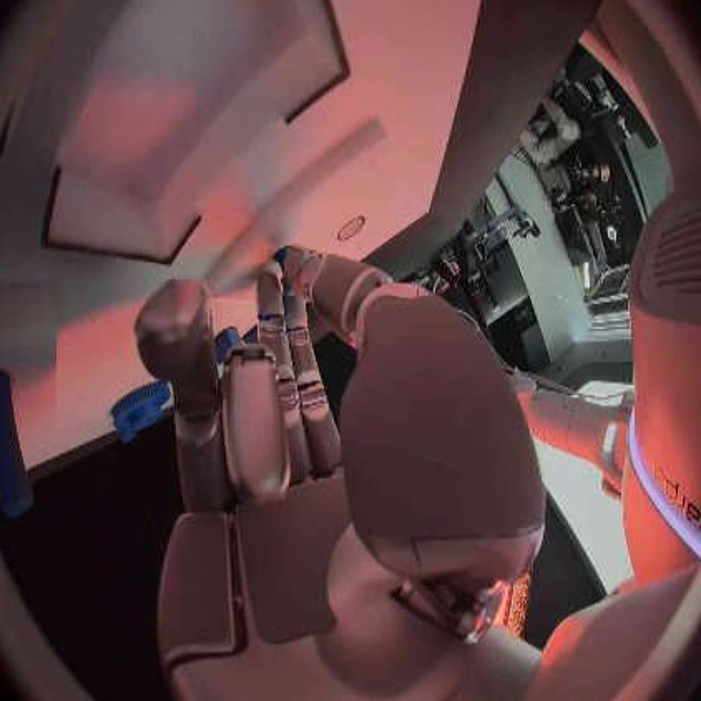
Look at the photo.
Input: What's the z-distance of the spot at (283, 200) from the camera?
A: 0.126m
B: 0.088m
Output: B: 0.088m
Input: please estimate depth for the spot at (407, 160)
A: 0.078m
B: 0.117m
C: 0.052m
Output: B: 0.117m
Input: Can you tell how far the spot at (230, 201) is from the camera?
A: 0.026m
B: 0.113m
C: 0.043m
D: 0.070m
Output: D: 0.070m
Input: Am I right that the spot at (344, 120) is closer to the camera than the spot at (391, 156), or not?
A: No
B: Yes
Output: B: Yes
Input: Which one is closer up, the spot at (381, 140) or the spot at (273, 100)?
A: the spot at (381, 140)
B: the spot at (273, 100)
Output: B: the spot at (273, 100)
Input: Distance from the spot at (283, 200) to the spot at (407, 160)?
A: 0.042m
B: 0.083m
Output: B: 0.083m
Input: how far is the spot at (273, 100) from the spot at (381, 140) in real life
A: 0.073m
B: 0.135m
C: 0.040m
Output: A: 0.073m
